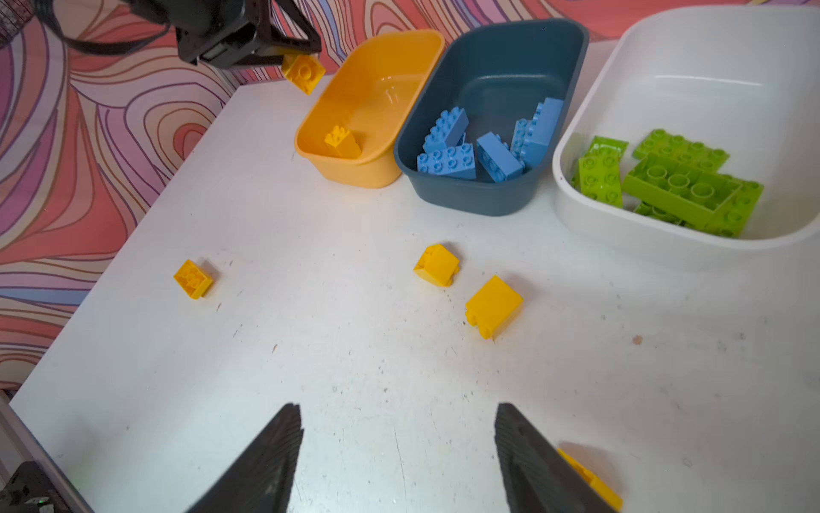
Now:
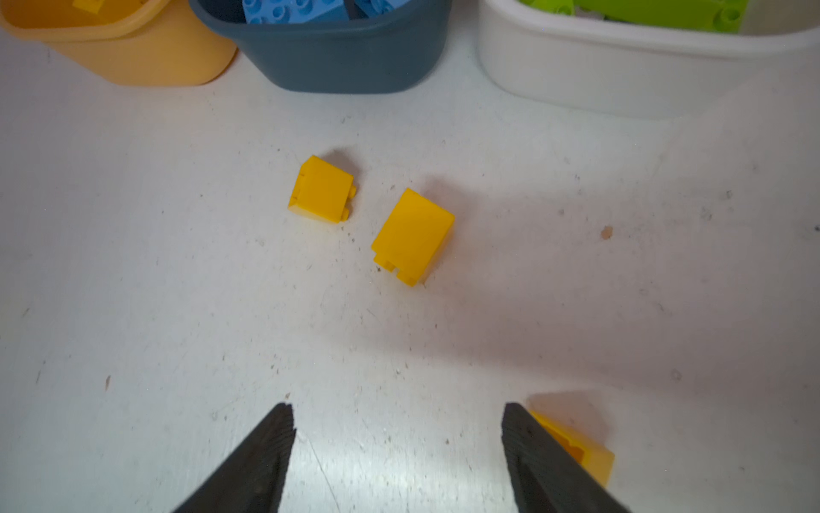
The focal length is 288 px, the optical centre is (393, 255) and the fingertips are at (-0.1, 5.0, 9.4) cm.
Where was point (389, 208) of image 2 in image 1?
[479, 285]
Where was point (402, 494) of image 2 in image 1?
[452, 485]
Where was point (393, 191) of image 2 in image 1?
[483, 275]
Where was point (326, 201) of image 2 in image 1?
[440, 272]
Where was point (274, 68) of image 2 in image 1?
[424, 191]
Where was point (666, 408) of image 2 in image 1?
[675, 485]
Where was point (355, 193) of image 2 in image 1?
[457, 271]
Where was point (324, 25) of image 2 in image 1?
[461, 180]
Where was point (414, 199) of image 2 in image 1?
[498, 283]
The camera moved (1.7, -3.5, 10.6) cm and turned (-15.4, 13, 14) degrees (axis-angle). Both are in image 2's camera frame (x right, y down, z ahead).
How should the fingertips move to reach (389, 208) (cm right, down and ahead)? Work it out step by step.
In image 1: (479, 285)
Lens distortion: small
With the camera's turn undone = (479, 285) rotated by (15.4, -13, -14) degrees = (407, 194)
Shift in x = 407 - 389 = 18 px
Pixels from centre = 407 - 393 = 14 px
Depth = (focal length × move right - pixels from centre × move ahead) / shift = (288 × 1.7 - 14 × 10.6) / 18 = (489.6 - 148.4) / 18 = 341.2 / 18 = 19.0 cm
Right of the camera ≈ -0.3 cm
Down from the camera ≈ -2.9 cm
From the fingertips = (right, down, depth) - fingertips = (-0.3, -2.9, 19.0) - (-0.1, 5.0, 9.4) = (-0.2, -7.9, 9.6) cm
Between the fingers? no
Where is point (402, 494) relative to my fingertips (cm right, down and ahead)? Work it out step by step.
In image 1: (452, 485)
Lens distortion: small
With the camera's turn undone = (452, 485) rotated by (15.4, -13, -14) degrees = (418, 364)
Shift in y = 364 - 494 = -130 px
Pixels from centre = 364 - 255 = 109 px
Depth = (focal length × move down - pixels from centre × move ahead) / shift = (288 × (-3.5) - 109 × 10.6) / (-130) = (-1008 - 1155.4) / (-130) = -2163.4 / (-130) = 16.6 cm
Right of the camera ≈ 0.5 cm
Down from the camera ≈ 12.9 cm
From the fingertips = (right, down, depth) - fingertips = (0.5, 12.9, 16.6) - (-0.1, 5.0, 9.4) = (0.6, 7.9, 7.2) cm
Between the fingers? no
